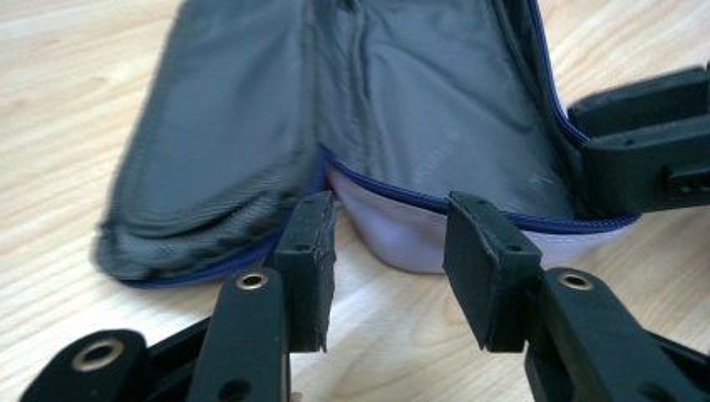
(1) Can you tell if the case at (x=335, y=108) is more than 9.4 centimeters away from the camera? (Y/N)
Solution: Y
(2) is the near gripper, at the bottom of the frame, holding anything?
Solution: No, its jaws are open with nothing gripped between them.
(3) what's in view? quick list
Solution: open zip case, robot grippers, wood-grain surface
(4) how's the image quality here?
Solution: Brightly lit but a bit soft, with some blur on the left side.
